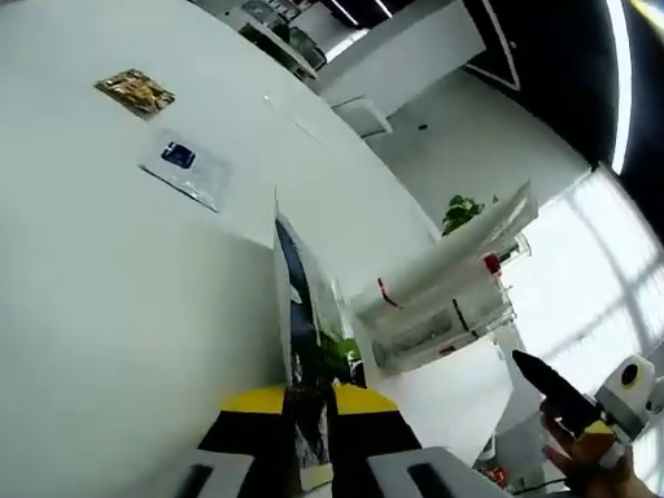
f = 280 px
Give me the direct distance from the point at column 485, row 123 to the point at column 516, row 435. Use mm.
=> I'd say 3239 millimetres.
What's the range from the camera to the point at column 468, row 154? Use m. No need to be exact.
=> That's 2.69 metres.
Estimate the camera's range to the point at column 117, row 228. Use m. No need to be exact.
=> Somewhere near 0.10 metres.
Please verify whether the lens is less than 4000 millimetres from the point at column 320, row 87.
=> Yes
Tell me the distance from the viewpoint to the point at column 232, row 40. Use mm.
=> It's about 547 millimetres away.
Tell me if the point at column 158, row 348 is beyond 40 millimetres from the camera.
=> Yes
